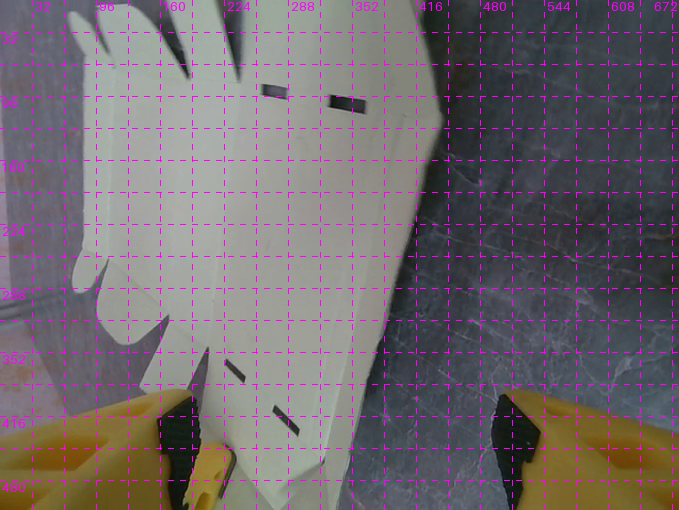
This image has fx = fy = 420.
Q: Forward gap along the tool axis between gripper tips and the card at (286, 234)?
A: 107 millimeters ahead.
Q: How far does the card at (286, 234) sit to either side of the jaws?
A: 27 millimeters left, roughly.
